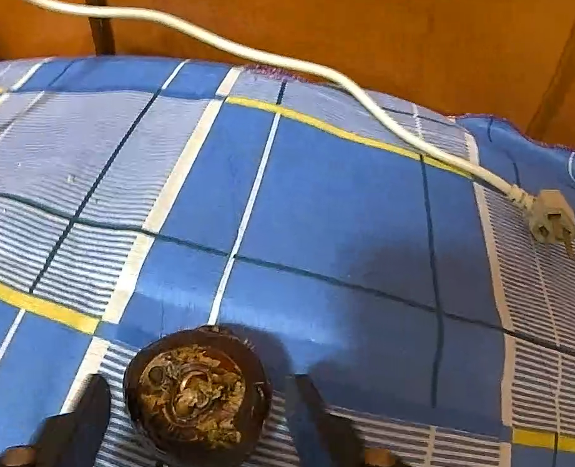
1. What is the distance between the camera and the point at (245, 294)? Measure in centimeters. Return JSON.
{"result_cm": 14.8}
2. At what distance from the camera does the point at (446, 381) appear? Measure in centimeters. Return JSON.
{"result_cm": 13.9}
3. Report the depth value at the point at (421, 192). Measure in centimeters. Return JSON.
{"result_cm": 20.7}
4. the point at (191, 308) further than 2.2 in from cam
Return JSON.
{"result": true}
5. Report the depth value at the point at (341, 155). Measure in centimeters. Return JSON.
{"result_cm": 21.2}
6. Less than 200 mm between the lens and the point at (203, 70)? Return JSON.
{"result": false}
